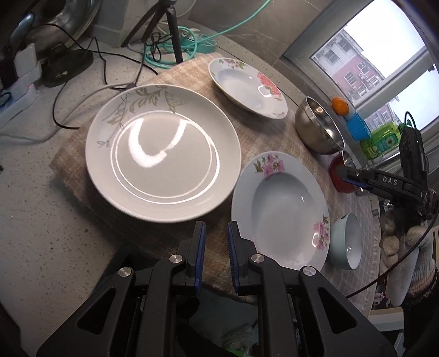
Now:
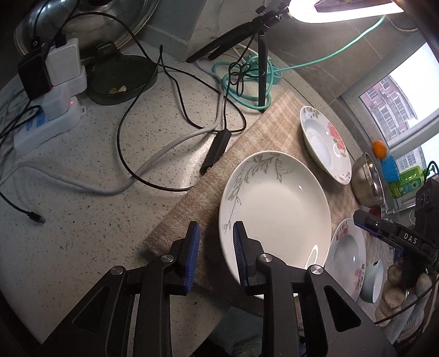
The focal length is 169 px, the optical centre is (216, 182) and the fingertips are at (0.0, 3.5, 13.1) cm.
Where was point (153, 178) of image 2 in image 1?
[70, 125]
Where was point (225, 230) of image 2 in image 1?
[100, 146]
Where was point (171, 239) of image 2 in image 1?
[64, 158]
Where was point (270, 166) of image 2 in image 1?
[160, 98]
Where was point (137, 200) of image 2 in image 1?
[57, 142]
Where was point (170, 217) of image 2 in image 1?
[66, 141]
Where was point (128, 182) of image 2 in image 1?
[54, 131]
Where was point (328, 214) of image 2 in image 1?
[236, 140]
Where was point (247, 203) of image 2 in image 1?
[131, 129]
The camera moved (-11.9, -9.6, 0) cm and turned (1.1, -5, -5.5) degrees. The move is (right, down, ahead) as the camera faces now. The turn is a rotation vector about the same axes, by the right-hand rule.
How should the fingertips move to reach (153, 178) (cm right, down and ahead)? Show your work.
Match in image 1: (70, 125)
Lens distortion: too large to triangulate
Depth by eye ≈ 19.3 cm
Right of the camera ≈ -7.6 cm
Down from the camera ≈ -0.4 cm
From the fingertips = (right, down, depth) - fingertips = (-7.6, -0.4, 19.3) - (0.0, 3.5, 13.1) = (-7.6, -3.9, 6.2) cm
Between the fingers? no
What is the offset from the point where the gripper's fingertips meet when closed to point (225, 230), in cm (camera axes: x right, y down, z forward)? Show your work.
Match in image 1: (100, 146)
Lens distortion: too large to triangulate
Depth by eye ≈ 16.1 cm
Right of the camera = (x - centre x) × depth / focal length = (225 - 216) × 16.1 / 169 = 0.9 cm
Down from the camera = (y - centre y) × depth / focal length = (230 - 182) × 16.1 / 169 = 4.6 cm
From the fingertips = (right, down, depth) - fingertips = (0.9, 4.6, 16.1) - (0.0, 3.5, 13.1) = (0.9, 1.1, 3.0) cm
Between the fingers? no
